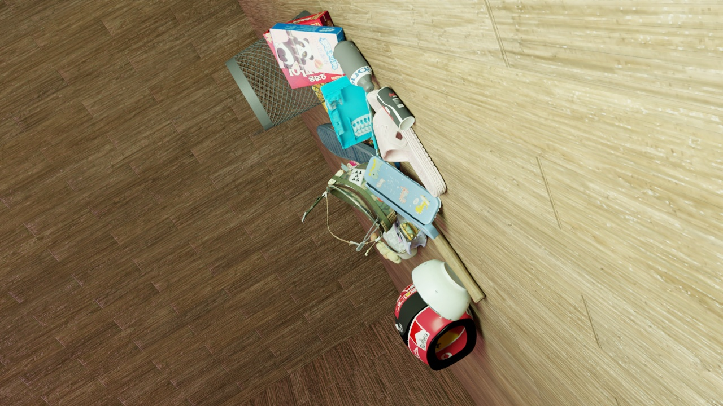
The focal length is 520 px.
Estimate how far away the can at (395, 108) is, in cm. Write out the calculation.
Opposite edges: (380, 88), (410, 127)
Physical size ≈ 8.4 cm
Size in pixels = √((410 - 380)² + (127 - 88)²) = 49 px
Depth = focal length × physical size / size in pixels = 520 × 8.4 / 49 = 89.1 cm
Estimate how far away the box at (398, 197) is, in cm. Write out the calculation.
Opposite edges: (364, 176), (438, 233)
Physical size ≈ 19.9 cm
Size in pixels = √((438 - 364)² + (233 - 176)²) = 93 px
Depth = focal length × physical size / size in pixels = 520 × 19.9 / 93 = 111.3 cm
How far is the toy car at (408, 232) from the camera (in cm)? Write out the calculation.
Opposite edges: (400, 223), (415, 238)
Physical size ≈ 5.1 cm
Size in pixels = √((415 - 400)² + (238 - 223)²) = 21 px
Depth = focal length × physical size / size in pixels = 520 × 5.1 / 21 = 126.3 cm
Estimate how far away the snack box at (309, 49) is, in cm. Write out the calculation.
Opposite edges: (272, 52), (344, 34)
Physical size ≈ 15.7 cm
Size in pixels = √((344 - 272)² + (52 - 34)²) = 74 px
Depth = focal length × physical size / size in pixels = 520 × 15.7 / 74 = 110.3 cm
